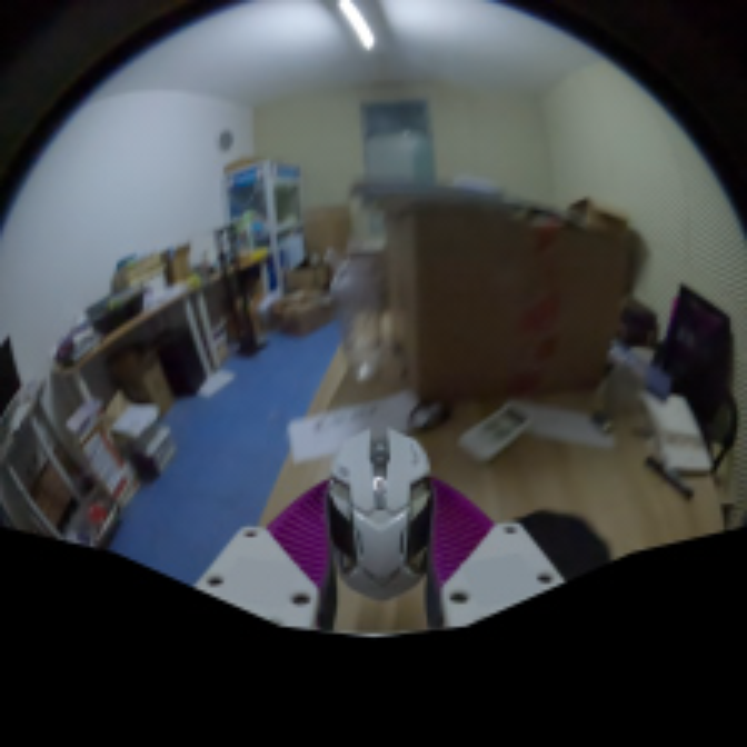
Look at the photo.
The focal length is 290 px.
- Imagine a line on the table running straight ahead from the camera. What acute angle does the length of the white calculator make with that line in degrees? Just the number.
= 58
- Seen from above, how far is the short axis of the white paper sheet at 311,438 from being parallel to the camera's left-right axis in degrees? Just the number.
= 69
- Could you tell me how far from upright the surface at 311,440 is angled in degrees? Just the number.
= 88
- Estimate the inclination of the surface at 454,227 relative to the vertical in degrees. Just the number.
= 3
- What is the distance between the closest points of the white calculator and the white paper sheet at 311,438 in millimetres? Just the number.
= 96
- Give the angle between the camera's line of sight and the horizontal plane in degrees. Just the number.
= 31
